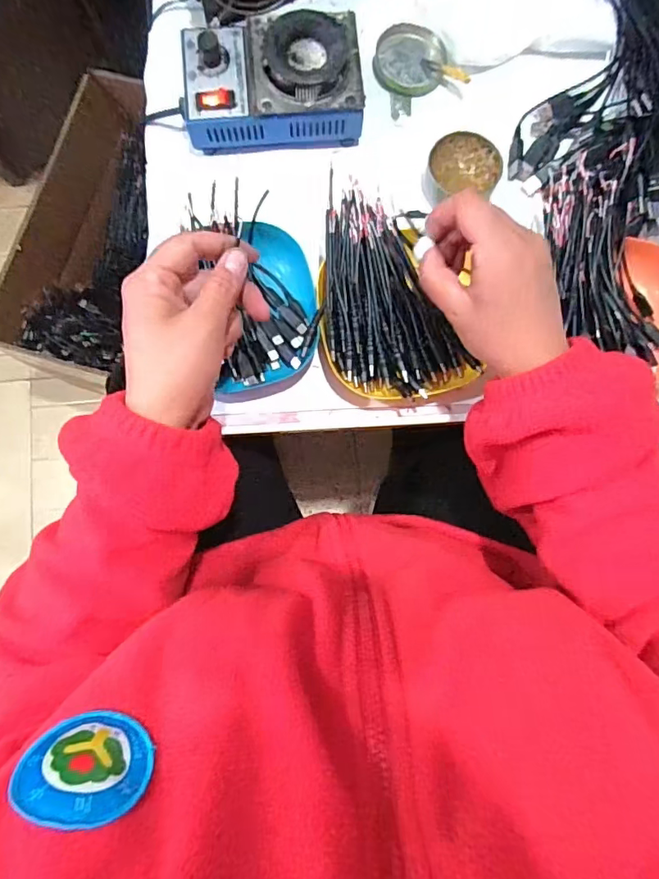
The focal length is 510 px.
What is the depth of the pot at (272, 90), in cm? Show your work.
Opposite edges: (182, 82), (362, 82)
Real size ≈ 15.3 cm
Size in pixels = 362 − 182 = 180 px
Distance from the camera = focal length × real size / size in pixels = 510 × 15.3 / 180 = 43.4 cm
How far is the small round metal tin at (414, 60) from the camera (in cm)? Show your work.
Opposite edges: (372, 62), (447, 62)
Real size ≈ 7.0 cm
Size in pixels = 447 − 372 = 75 px
Distance from the camera = focal length × real size / size in pixels = 510 × 7.0 / 75 = 47.6 cm
